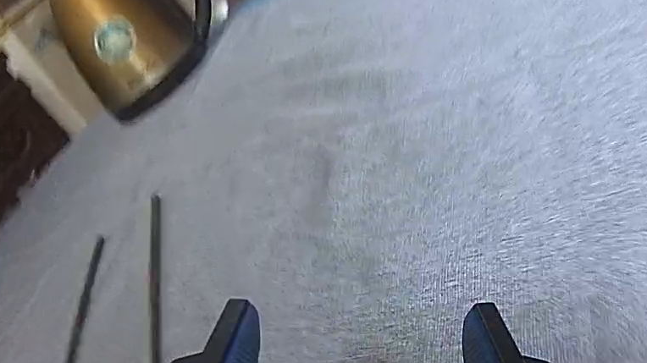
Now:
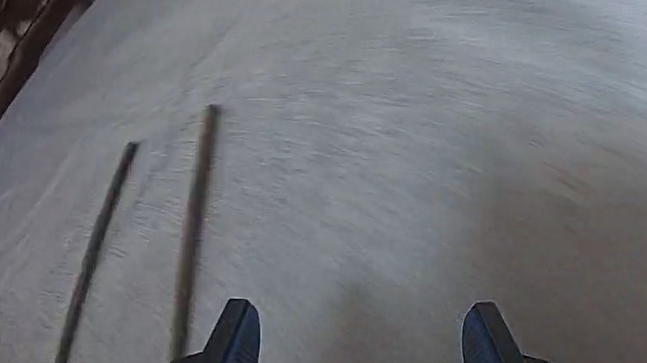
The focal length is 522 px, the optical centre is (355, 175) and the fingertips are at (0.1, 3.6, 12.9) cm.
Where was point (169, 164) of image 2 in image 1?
[130, 260]
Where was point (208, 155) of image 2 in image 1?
[160, 255]
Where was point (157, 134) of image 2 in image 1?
[116, 240]
